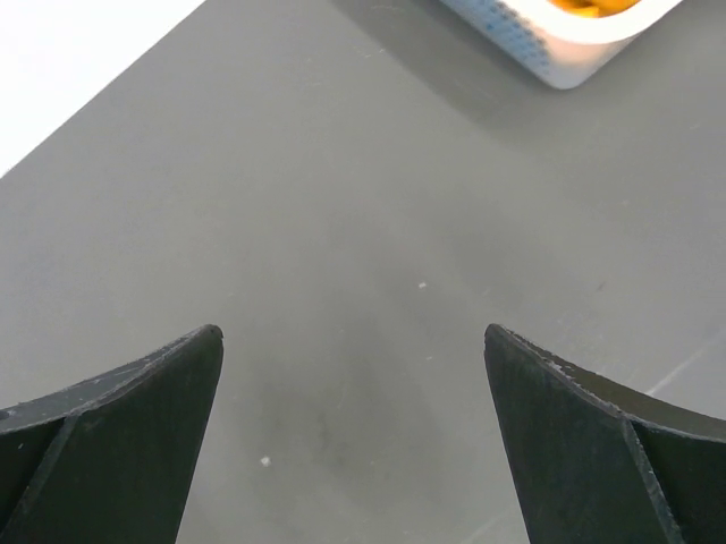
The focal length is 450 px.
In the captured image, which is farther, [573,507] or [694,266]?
[694,266]

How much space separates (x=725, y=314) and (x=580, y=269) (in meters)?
0.087

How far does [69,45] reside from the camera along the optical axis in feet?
1.332

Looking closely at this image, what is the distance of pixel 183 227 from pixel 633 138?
0.362m

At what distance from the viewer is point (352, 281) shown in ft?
1.104

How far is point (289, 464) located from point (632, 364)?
23.6cm

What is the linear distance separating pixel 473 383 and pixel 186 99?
0.368m

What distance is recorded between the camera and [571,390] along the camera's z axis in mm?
91

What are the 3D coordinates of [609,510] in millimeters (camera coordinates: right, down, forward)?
(43, 41, 76)

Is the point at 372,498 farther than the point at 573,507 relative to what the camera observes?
Yes

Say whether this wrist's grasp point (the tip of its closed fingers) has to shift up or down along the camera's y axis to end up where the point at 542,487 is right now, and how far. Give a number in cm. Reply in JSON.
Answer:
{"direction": "down", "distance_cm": 3.0}

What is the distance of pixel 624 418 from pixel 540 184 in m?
0.274

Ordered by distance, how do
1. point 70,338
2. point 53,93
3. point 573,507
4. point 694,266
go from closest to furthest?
point 573,507
point 694,266
point 70,338
point 53,93

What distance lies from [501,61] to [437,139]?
0.084 metres

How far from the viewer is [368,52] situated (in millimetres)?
388

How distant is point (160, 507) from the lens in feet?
0.339

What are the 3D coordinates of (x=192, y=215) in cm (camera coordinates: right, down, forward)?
(-15.0, -5.3, 38.8)

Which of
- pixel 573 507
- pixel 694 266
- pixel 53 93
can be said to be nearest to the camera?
pixel 573 507

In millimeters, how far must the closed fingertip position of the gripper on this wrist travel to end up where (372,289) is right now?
182

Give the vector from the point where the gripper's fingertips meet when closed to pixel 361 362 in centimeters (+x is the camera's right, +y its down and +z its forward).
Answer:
(0.3, 4.2, 17.0)

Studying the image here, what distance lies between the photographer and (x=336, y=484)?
0.301 m

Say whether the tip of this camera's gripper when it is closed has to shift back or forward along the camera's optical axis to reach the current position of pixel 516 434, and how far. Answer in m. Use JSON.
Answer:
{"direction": "back", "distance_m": 0.029}

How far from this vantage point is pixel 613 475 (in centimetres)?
7.5

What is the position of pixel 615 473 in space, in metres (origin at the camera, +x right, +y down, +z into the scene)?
(0.043, 0.034, 0.075)

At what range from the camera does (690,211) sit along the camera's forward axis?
29.1cm

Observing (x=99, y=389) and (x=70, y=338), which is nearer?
(x=99, y=389)

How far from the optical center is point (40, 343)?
39.4cm
